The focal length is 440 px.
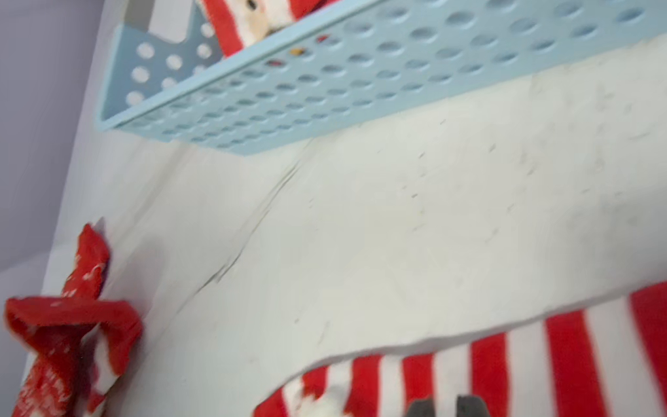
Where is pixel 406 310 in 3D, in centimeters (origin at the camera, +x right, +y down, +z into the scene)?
(3.4, 4.2, 19.7)

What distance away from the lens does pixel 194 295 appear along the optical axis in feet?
1.118

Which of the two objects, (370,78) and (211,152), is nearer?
(370,78)

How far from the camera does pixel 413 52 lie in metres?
0.155

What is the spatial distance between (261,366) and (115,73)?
6.82 inches

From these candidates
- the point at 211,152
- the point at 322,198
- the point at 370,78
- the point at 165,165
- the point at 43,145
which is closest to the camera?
the point at 370,78

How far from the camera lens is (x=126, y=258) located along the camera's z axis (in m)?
0.444

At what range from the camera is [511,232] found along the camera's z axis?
0.537ft

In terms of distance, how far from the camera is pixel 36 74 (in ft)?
2.181

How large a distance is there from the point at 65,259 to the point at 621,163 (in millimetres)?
578

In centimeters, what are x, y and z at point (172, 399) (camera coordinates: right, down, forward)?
(-9.9, 11.5, 33.4)

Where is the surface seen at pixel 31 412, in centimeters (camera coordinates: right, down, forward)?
(-26.7, 17.2, 50.5)

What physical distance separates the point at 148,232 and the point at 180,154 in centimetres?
6.7

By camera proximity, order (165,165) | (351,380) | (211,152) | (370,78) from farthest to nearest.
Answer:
1. (165,165)
2. (211,152)
3. (351,380)
4. (370,78)

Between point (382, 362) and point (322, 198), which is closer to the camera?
point (382, 362)

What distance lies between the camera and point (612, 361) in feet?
0.403

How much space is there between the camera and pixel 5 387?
1.959ft

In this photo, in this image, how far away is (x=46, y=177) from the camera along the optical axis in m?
0.649

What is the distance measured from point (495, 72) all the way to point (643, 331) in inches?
4.02

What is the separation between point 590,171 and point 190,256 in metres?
0.289

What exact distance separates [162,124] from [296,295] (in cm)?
11.2

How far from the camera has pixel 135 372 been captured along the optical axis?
383 mm

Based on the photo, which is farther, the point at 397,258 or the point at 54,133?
the point at 54,133
